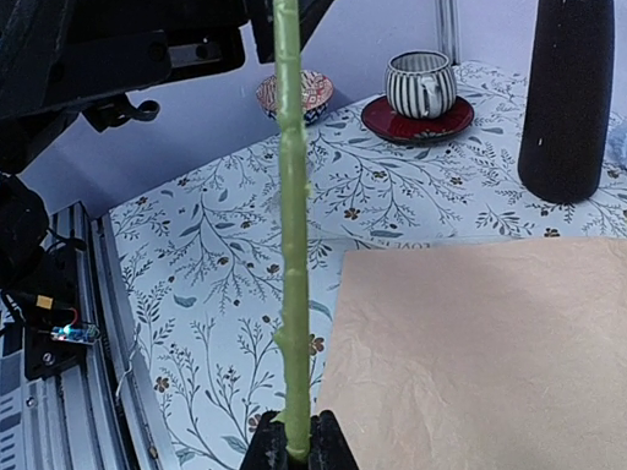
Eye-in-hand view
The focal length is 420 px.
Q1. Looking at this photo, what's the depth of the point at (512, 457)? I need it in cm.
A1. 22.2 cm.

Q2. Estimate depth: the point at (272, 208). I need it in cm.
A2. 46.8 cm.

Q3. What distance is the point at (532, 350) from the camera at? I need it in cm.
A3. 27.6 cm.

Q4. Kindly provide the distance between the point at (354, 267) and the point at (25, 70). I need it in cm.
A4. 32.1 cm.

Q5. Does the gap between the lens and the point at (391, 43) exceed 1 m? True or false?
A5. False.

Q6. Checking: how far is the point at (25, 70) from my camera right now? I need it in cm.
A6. 8.5 cm.

